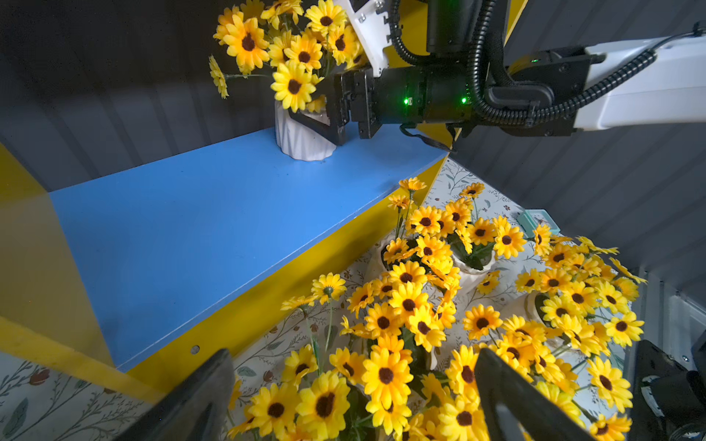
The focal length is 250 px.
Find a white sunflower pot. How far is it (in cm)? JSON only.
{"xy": [300, 143], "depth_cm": 32.9}
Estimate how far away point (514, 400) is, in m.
0.071
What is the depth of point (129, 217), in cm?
24.7
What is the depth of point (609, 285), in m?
0.303
